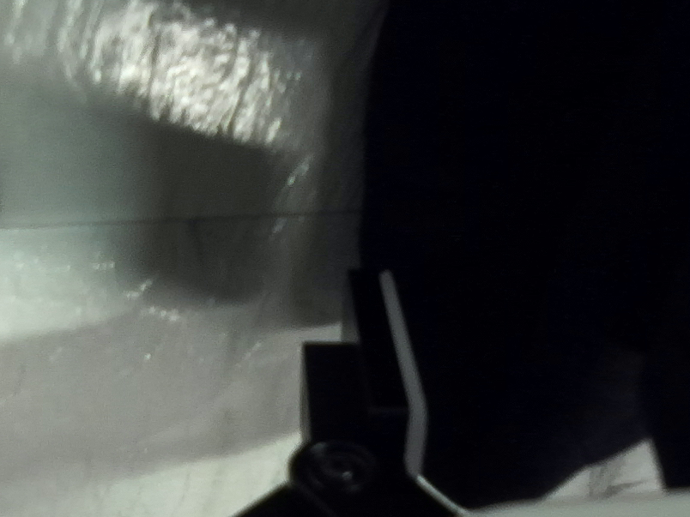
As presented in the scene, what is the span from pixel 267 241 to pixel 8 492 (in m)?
0.064

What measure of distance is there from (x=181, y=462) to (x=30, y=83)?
3.59 inches

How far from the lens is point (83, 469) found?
16.2 centimetres

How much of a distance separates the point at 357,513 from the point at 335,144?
7.3 cm

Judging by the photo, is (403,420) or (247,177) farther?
(247,177)

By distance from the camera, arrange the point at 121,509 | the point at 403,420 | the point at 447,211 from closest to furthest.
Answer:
the point at 403,420 < the point at 447,211 < the point at 121,509

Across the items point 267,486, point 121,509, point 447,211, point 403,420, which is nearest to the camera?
point 403,420

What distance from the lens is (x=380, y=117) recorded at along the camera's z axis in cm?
14.6

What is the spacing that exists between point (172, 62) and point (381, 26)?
36 mm

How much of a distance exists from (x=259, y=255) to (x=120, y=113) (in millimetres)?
42

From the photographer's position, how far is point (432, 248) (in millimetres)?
146

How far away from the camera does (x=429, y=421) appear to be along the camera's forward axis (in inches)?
6.12

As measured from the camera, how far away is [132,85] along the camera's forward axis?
12.3cm

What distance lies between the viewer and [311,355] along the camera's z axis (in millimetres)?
135

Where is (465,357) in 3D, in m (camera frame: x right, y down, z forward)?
(0.019, 0.016, 0.148)

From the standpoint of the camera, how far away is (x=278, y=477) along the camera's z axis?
204 millimetres

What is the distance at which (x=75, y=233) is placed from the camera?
0.131 m

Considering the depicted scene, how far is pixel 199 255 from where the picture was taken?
0.149 meters

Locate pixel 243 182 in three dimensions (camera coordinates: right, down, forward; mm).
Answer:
(-17, -12, 146)

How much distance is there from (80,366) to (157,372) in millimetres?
16

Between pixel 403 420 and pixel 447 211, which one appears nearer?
pixel 403 420

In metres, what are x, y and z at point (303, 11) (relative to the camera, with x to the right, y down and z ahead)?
(-0.006, -0.036, 0.134)
